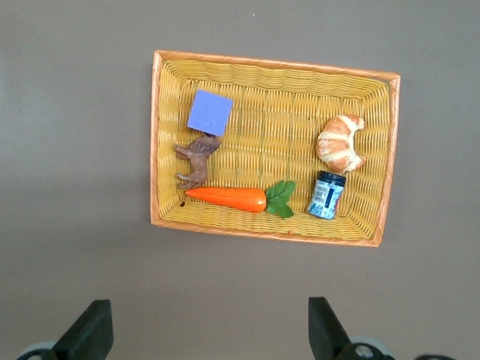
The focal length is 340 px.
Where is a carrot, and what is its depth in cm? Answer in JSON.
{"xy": [250, 199], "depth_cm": 58.7}
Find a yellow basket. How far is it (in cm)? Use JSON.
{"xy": [286, 101], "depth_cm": 58.9}
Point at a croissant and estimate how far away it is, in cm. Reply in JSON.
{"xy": [334, 147], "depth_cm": 55.8}
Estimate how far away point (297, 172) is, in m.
0.606
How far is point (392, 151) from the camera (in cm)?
54.0
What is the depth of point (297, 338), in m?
0.647
